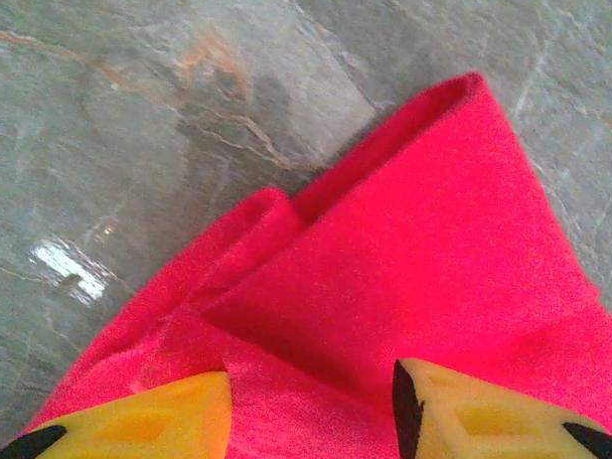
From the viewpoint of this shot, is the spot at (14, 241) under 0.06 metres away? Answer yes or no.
no
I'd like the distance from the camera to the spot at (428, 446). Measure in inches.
3 inches
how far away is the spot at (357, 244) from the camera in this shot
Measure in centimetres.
10 centimetres
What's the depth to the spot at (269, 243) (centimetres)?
10 centimetres
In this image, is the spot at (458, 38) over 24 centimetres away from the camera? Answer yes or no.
no
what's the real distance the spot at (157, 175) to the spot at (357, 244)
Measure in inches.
2 inches
